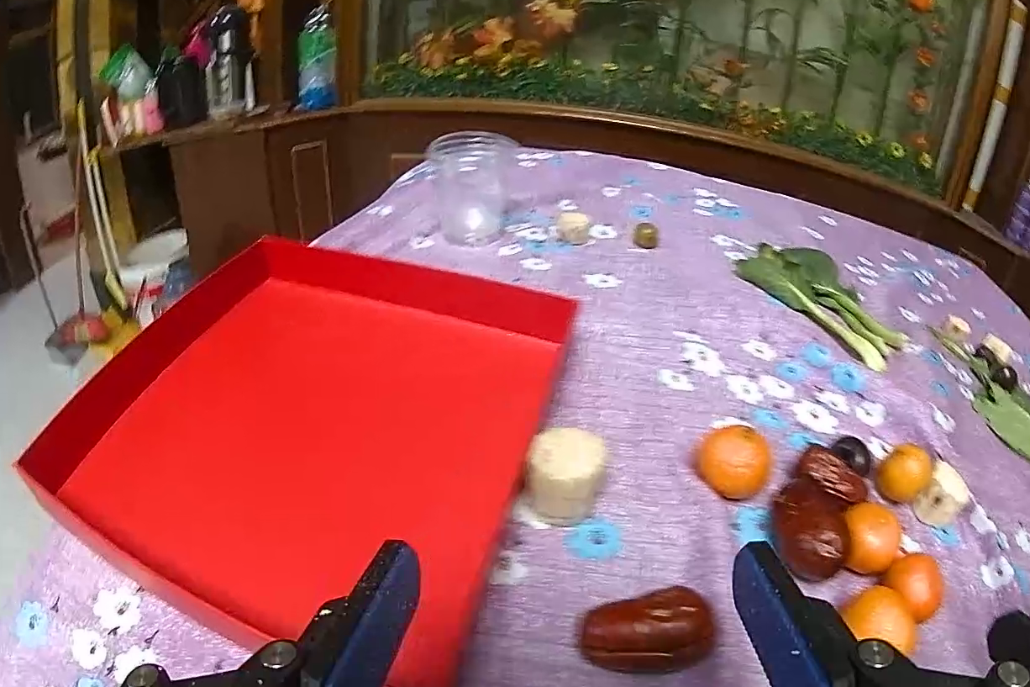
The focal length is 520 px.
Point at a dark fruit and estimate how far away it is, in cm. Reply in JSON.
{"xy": [852, 451], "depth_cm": 24.9}
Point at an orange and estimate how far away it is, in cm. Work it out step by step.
Pixel: (735, 455)
Edges: (733, 425), (733, 499)
Apparent size = 499 - 425 = 74 px
Physical size ~ 3.4 cm
Distance = focal length * physical size / apparent size = 520 * 3.4 / 74 = 23.9 cm
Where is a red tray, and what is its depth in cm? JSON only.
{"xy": [315, 406], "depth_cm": 24.4}
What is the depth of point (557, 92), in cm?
118.9
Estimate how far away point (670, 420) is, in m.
0.28
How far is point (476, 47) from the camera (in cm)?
111.1
